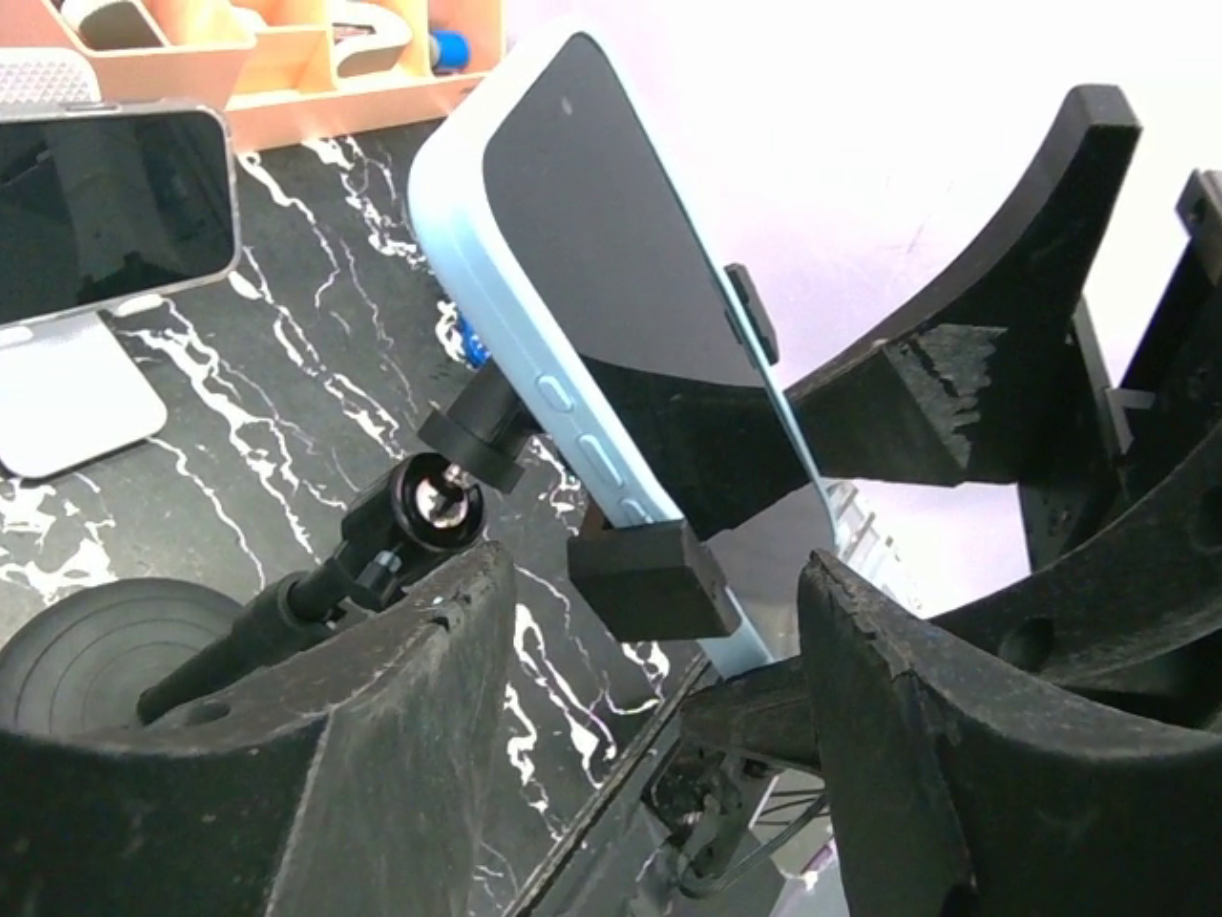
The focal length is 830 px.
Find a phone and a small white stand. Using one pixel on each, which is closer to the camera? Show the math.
Phone: at (48, 211), depth ≈ 29.4 cm
Small white stand: at (42, 381), depth ≈ 34.8 cm
Depths: 29.4 < 34.8
Closer: phone
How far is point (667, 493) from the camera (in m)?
0.139
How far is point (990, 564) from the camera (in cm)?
74.1
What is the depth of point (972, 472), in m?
0.221
